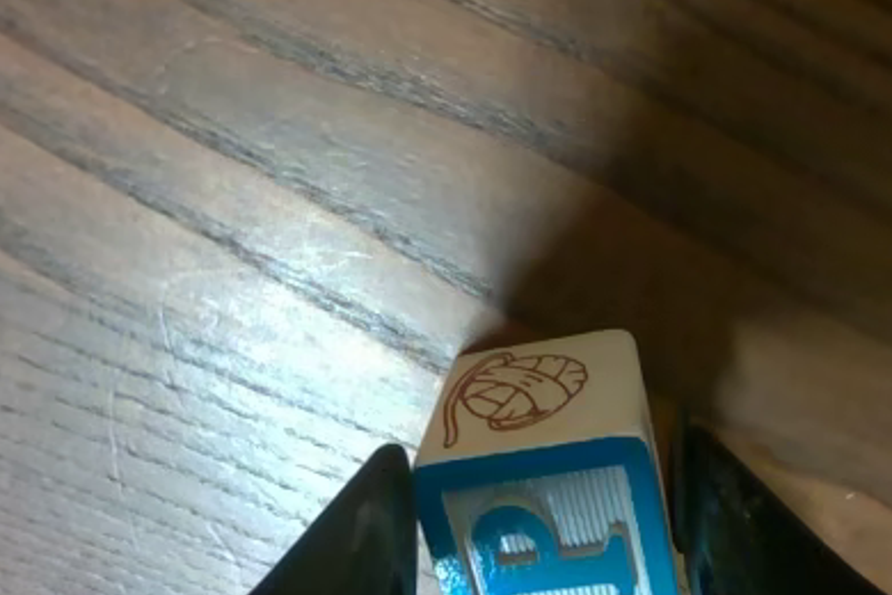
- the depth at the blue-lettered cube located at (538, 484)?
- 3.4 inches
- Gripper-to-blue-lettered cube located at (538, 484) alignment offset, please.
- Right: 0.1 inches, up: 0.3 inches
